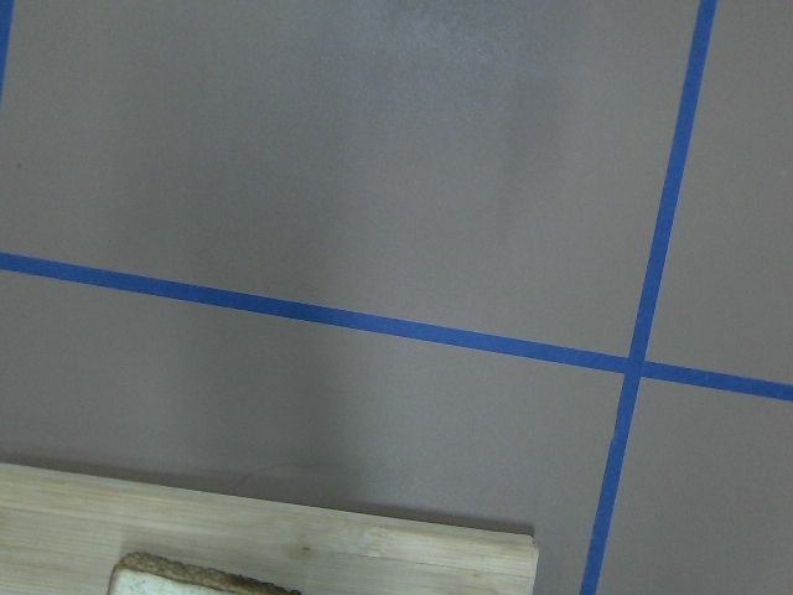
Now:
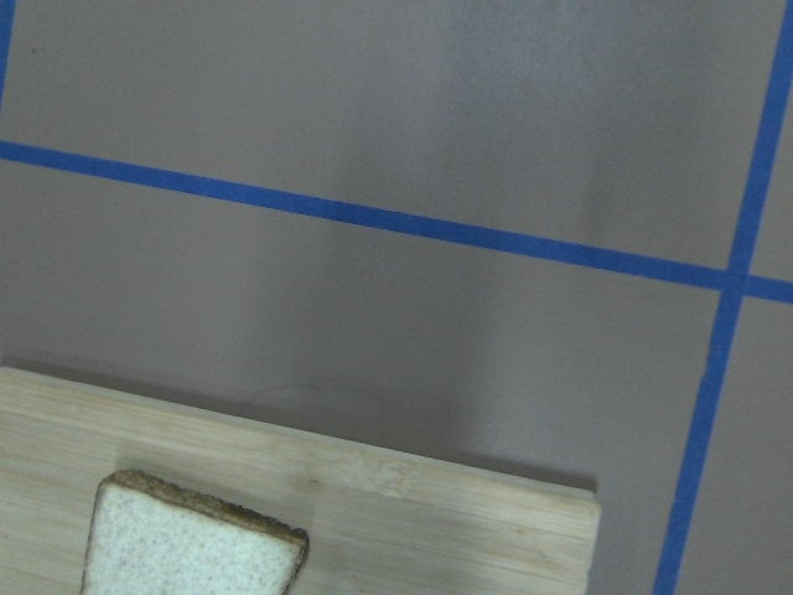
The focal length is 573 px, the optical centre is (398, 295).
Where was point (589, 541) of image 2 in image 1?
[530, 577]
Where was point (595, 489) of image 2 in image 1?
[533, 533]
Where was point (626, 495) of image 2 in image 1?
[556, 536]
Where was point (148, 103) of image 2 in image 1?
[137, 220]
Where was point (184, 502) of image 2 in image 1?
[192, 579]
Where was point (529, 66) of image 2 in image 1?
[475, 197]
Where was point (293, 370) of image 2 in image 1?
[280, 452]
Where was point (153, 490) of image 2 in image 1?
[162, 571]
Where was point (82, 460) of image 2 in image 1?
[88, 546]
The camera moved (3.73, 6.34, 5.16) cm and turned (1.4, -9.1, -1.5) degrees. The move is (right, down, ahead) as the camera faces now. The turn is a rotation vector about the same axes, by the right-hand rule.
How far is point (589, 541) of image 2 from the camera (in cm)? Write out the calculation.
Same point in image 1: (530, 577)
Lens distortion: small
Without the rotation = (530, 577) rotated by (-1.4, 9.1, 1.5) degrees = (624, 614)
Parallax in y = 614 − 541 = 73 px
Pixels from centre = 614 − 295 = 319 px
Depth = (focal length × move down − pixels from centre × move ahead) ÷ parallax = (573 × 6.34 − 319 × 5.16) ÷ 73 = (3632.82 − 1646.04) ÷ 73 = 1986.78 ÷ 73 = 27.2 cm
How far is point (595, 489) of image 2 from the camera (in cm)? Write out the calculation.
Same point in image 1: (533, 533)
Lens distortion: small
Without the rotation = (533, 533) rotated by (-1.4, 9.1, 1.5) degrees = (629, 567)
Parallax in y = 567 − 489 = 78 px
Pixels from centre = 567 − 295 = 272 px
Depth = (focal length × move down − pixels from centre × move ahead) ÷ parallax = (573 × 6.34 − 272 × 5.16) ÷ 78 = (3632.82 − 1403.52) ÷ 78 = 2229.3 ÷ 78 = 28.6 cm
